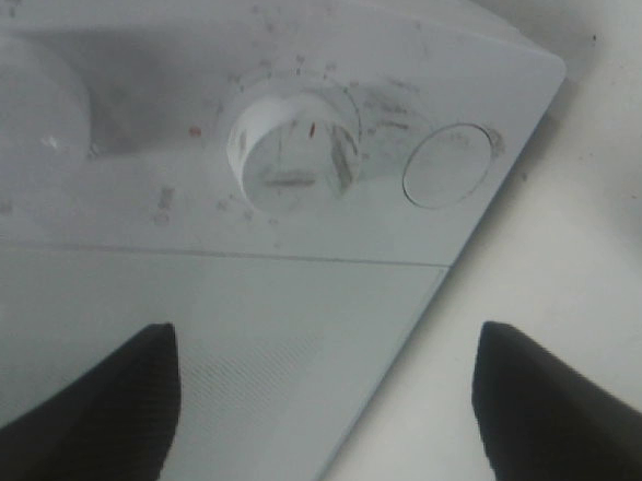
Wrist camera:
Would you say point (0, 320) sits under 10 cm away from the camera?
no
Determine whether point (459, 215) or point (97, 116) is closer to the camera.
point (97, 116)
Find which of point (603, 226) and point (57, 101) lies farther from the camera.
point (603, 226)
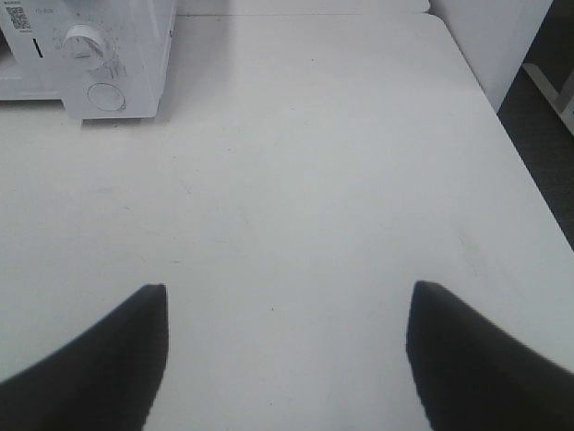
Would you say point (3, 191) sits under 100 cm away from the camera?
yes
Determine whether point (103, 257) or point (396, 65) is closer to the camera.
point (103, 257)
